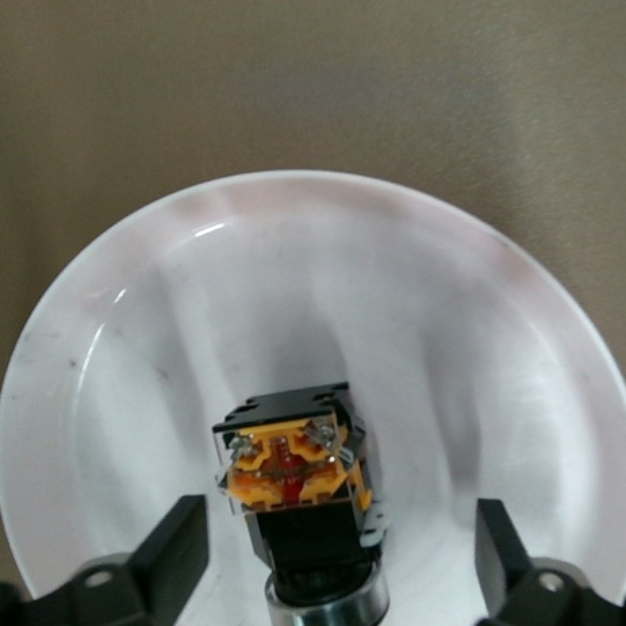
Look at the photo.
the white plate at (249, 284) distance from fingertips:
8 cm
